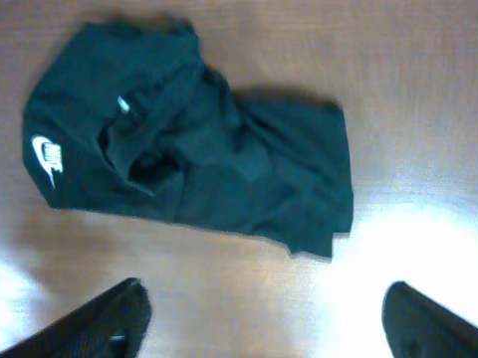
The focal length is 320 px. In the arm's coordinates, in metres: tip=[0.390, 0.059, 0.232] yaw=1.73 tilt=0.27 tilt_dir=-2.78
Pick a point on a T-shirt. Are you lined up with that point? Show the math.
T-shirt: at (198, 149)
Going straight down, the gripper lands at: (278, 177)
Offset right in the picture ≈ -0.075 m
Offset up in the picture ≈ 0.026 m
Picture right, in the arm's axes = (cos(yaw), sin(yaw)) = (cos(1.73), sin(1.73)) = (-0.159, 0.987)
Picture up, in the arm's axes = (-sin(yaw), cos(yaw)) = (-0.987, -0.159)
Move = offset right × picture right + offset up × picture up = -0.075 × (-0.159, 0.987) + 0.026 × (-0.987, -0.159) = (-0.014, -0.078) m
Goal = tip + move = (0.390, 0.059) + (-0.014, -0.078) = (0.376, -0.019) m
Length of the move = √((-0.014)² + (-0.078)²) = 0.079 m
Lined up (within 0.02 m)? 0.079 ≥ 0.02, so no
